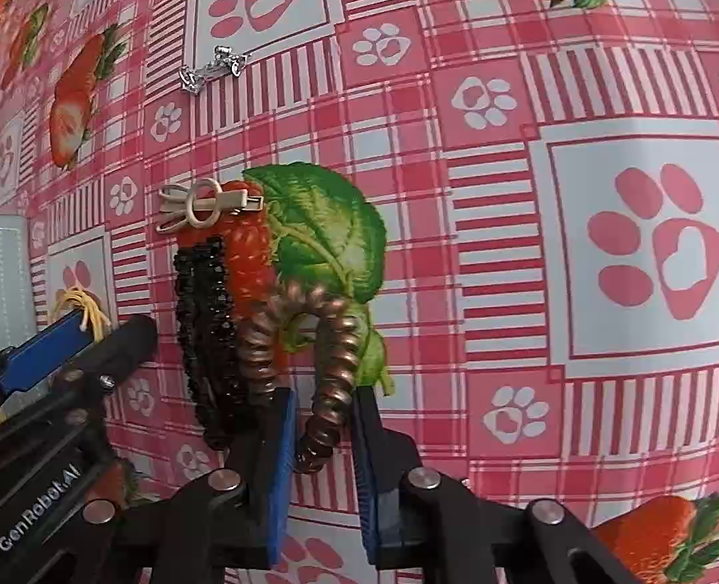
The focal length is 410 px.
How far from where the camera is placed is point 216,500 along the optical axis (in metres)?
0.069

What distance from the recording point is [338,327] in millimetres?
124

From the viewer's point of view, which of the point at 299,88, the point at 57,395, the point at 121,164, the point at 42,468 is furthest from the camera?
the point at 121,164

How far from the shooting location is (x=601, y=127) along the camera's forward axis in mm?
99

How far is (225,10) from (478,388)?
0.592 feet

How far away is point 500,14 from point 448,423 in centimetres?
13.3

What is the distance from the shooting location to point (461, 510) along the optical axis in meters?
0.068

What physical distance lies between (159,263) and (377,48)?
0.395ft

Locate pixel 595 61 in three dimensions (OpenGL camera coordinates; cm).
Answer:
(7.5, 7.1, -9.8)

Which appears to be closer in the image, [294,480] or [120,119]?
[294,480]

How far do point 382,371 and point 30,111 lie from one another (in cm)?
30.4

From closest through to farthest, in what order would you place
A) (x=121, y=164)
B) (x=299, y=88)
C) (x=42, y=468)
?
(x=42, y=468) → (x=299, y=88) → (x=121, y=164)

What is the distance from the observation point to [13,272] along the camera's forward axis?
0.620ft

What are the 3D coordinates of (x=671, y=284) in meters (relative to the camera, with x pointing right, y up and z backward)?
(0.091, 0.003, -0.094)

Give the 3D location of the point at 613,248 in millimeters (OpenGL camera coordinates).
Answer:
(72, 13, -101)

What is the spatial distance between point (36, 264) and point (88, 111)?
0.337 feet

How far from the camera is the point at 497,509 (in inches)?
2.88

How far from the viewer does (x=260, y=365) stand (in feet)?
0.435

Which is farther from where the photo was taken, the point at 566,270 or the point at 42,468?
the point at 566,270

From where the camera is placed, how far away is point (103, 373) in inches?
4.88

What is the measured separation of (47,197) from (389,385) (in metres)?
0.229

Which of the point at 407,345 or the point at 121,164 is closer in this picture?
the point at 407,345

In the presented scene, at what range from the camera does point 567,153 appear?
0.341ft
